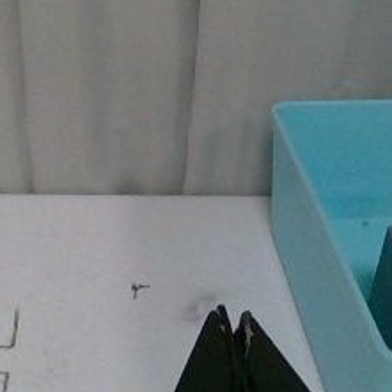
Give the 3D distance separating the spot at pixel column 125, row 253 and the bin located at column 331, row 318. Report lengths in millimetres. 177 mm
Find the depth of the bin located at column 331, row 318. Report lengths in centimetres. 39.2 cm
